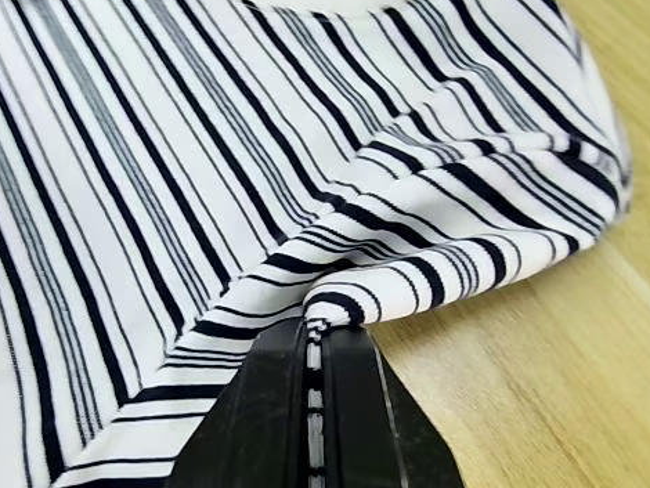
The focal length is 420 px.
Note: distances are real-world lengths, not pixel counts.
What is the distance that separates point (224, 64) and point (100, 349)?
0.106 meters

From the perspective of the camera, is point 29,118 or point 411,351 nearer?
point 411,351

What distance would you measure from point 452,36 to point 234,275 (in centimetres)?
11.2

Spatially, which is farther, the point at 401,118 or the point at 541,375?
the point at 401,118

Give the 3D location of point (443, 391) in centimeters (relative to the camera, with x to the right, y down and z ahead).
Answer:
(3.2, 4.0, 10.9)

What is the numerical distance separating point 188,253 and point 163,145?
0.136ft

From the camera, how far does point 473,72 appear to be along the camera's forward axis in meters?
0.150

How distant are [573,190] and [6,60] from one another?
20.1 cm

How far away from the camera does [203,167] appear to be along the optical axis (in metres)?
0.141

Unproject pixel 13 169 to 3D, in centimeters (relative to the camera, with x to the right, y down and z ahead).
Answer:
(-10.4, -2.4, 14.4)

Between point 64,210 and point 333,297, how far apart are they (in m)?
0.097

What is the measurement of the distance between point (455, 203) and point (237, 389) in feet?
0.267

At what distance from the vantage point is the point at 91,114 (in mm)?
152

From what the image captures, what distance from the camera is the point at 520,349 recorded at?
0.114 meters

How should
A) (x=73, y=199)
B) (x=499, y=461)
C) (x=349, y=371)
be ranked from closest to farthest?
(x=349, y=371)
(x=499, y=461)
(x=73, y=199)

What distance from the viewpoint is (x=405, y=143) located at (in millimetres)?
138

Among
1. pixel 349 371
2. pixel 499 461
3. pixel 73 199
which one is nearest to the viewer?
pixel 349 371

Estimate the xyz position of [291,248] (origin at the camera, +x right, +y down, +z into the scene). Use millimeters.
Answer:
(-9, 1, 110)

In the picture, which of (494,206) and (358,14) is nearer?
(494,206)

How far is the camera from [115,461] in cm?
9.7

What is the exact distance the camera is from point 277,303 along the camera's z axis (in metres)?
0.106

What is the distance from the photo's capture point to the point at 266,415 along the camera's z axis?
6.0 cm

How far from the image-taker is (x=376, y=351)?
0.260ft
